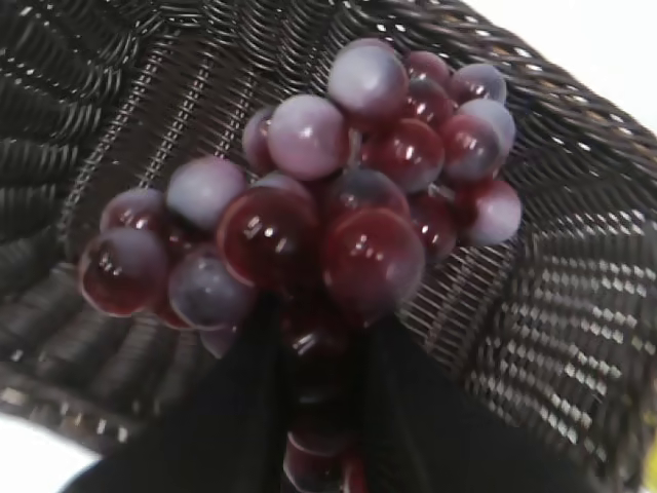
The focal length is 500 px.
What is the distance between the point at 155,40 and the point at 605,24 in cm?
25.5

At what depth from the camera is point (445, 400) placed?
75 millimetres

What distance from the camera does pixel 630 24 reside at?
0.302m

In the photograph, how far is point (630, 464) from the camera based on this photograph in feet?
0.602

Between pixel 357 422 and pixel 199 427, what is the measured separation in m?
0.049

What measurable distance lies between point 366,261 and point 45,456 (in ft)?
0.757

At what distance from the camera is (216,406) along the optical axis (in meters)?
0.074

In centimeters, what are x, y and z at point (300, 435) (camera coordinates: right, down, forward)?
(-0.6, 4.4, 10.8)

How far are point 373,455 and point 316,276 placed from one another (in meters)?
0.035

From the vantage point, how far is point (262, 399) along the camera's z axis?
77 millimetres

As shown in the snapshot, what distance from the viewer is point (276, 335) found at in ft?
0.315

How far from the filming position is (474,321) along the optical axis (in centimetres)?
28.7

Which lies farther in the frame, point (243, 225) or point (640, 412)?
point (640, 412)

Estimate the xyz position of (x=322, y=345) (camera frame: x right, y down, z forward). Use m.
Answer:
(-0.002, 0.024, 0.104)

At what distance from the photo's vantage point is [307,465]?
0.113 m

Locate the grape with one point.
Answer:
[308,221]

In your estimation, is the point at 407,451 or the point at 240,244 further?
the point at 240,244

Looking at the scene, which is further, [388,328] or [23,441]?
[23,441]
